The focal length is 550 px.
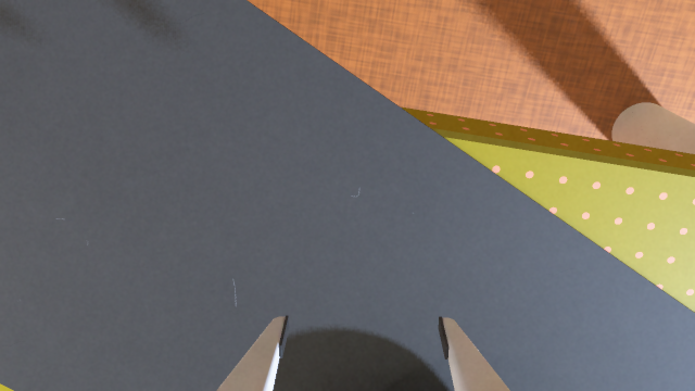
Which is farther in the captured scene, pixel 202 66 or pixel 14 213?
pixel 14 213

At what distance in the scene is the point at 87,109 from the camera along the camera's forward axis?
0.661ft

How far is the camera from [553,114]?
0.889m

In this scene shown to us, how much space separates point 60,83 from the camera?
7.80 inches

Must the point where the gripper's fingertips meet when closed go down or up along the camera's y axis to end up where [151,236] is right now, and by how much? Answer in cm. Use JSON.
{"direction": "up", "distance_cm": 1.9}

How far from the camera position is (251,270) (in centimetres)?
22.4

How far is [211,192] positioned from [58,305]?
89 millimetres

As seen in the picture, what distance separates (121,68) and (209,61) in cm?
3.2

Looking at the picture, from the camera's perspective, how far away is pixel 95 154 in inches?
8.19

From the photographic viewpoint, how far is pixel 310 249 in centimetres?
21.9

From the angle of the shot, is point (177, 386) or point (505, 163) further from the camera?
point (177, 386)

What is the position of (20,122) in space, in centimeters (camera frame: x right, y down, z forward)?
(-12.1, -2.7, 20.5)

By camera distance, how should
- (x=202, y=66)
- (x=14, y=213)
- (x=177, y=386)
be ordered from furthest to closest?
(x=177, y=386)
(x=14, y=213)
(x=202, y=66)

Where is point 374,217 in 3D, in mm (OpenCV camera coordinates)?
(10, 9, 212)

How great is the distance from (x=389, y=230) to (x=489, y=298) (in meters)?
0.050

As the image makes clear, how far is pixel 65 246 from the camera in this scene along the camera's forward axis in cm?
22.4

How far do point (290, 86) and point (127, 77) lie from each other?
0.058m

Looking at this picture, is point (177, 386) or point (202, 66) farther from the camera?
point (177, 386)

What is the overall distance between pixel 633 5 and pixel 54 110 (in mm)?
852

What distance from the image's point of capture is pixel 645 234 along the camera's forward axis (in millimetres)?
210

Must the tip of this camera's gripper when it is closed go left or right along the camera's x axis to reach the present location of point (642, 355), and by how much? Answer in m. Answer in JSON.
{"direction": "right", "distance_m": 0.118}

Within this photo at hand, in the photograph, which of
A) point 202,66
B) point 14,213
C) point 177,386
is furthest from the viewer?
point 177,386

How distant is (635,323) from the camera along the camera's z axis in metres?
0.224

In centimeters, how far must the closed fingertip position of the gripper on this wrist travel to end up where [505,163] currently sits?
8.5

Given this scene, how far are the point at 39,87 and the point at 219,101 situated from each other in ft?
0.214

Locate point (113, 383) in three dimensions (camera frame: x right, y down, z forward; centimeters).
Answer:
(-10.6, 8.5, 25.1)

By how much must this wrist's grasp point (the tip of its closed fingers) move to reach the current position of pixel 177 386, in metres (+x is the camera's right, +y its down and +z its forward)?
(-0.081, 0.050, 0.093)
